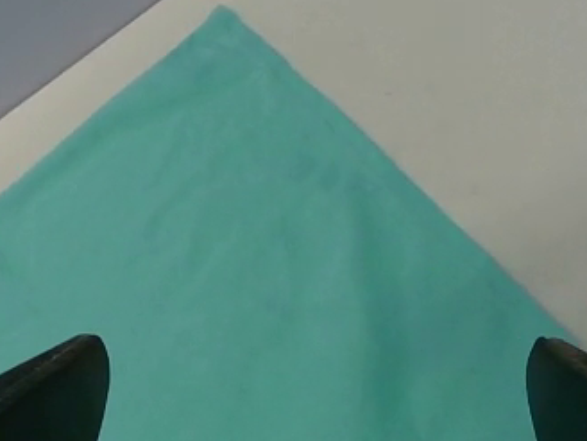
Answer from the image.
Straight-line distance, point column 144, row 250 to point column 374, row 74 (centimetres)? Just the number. 21.4
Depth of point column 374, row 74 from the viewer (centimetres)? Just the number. 52.1
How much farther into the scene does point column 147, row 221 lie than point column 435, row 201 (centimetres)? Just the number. 8.3
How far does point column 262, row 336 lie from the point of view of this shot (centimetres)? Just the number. 45.9
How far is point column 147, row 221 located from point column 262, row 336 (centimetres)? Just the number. 14.2
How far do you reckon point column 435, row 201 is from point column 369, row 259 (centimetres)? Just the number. 5.7
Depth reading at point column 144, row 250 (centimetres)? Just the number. 52.8
